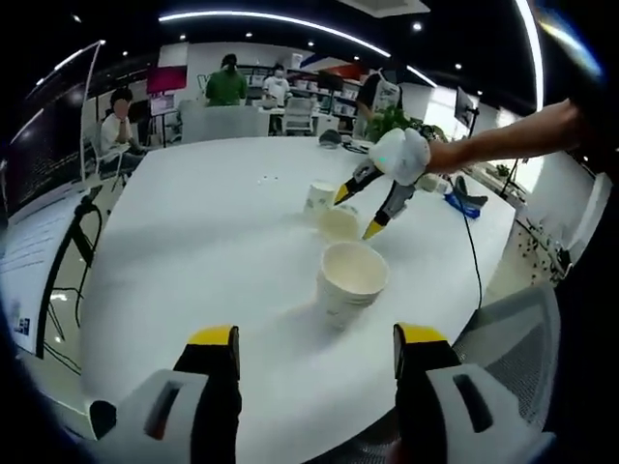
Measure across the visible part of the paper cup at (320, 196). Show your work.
True size: about 8.0 cm
Edges: (313, 219), (325, 183)
Size in the image = sqrt((325 - 313)^2 + (219 - 183)^2) = 38 px
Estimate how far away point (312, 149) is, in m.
0.963
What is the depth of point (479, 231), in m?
0.584
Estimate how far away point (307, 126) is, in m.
2.941
